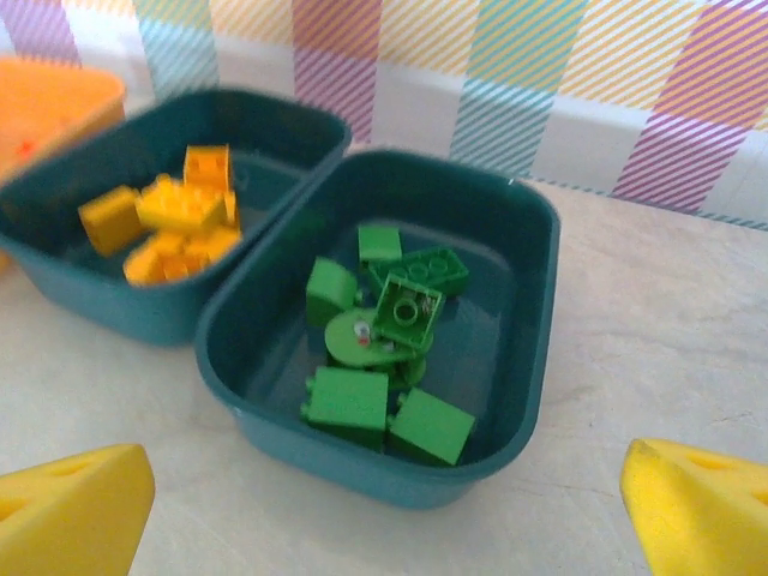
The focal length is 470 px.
Input: Along the gripper's pointing direction, how far is the fingertip plane from the yellow bricks at pixel 169,216 (mm)? No need to be exact.
Output: 226
Input: tcp to the green bricks at pixel 384,348 along the approach axis, how far
(in mm) No need to be exact.
Output: 155
Input: Is the yellow bricks at pixel 169,216 on the gripper's right or left side?
Output: left
